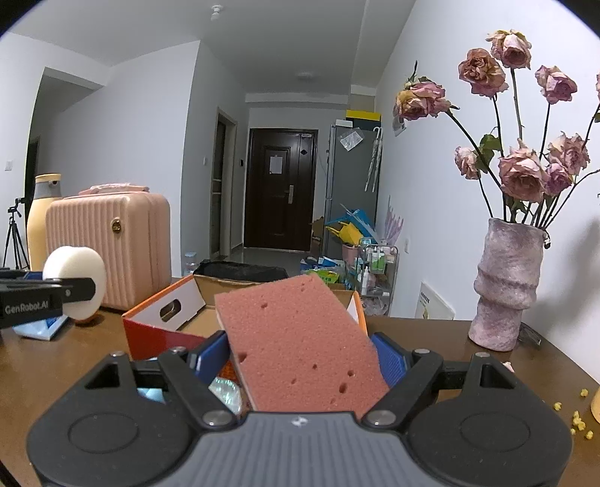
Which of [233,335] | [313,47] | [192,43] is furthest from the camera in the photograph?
[313,47]

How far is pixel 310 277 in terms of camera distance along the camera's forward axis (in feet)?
0.56

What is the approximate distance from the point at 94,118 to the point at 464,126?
3.71 m

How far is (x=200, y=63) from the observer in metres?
2.24

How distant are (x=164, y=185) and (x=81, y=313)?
278.8 cm

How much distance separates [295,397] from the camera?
10.6 cm

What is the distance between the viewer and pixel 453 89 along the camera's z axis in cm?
95.8

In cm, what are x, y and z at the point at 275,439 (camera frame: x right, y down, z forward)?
(-0.5, 3.4, 4.9)

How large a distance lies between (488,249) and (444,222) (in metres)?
0.85

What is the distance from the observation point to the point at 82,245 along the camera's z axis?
1.435ft

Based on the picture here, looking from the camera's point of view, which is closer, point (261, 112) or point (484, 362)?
point (484, 362)

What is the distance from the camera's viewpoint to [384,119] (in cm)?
252.8

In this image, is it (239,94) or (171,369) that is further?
(239,94)

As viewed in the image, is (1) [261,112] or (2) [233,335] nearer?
(2) [233,335]

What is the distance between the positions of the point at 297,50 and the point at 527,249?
327.0cm

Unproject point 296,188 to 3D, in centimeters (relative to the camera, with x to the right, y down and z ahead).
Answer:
(-6.8, -139.0, 461.6)

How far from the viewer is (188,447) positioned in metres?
0.04

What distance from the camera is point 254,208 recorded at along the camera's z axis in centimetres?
475.1

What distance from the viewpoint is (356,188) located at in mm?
2874

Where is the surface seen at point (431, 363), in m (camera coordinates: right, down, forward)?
(0.043, 0.031, 0.082)

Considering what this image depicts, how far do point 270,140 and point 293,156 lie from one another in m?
0.50

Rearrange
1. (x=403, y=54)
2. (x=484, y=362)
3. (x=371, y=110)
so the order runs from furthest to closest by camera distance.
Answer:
(x=371, y=110) → (x=403, y=54) → (x=484, y=362)

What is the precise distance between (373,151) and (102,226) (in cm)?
283.1
